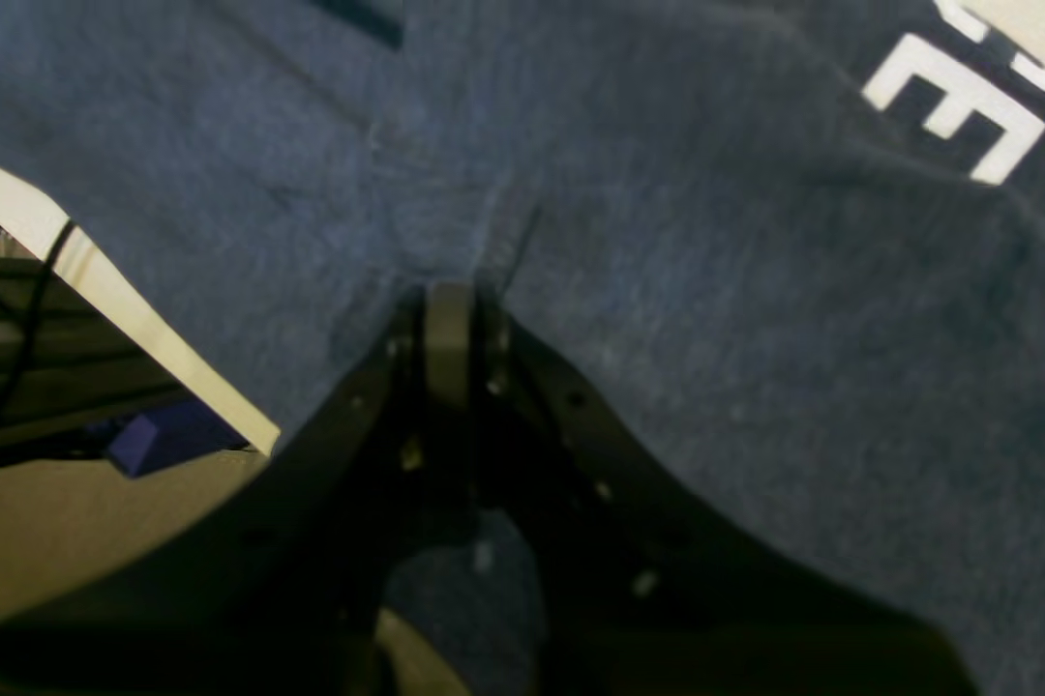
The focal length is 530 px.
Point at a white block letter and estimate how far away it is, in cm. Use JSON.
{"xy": [960, 105], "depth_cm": 11.2}
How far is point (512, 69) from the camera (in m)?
0.132
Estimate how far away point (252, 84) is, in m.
0.154
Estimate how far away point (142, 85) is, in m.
0.163
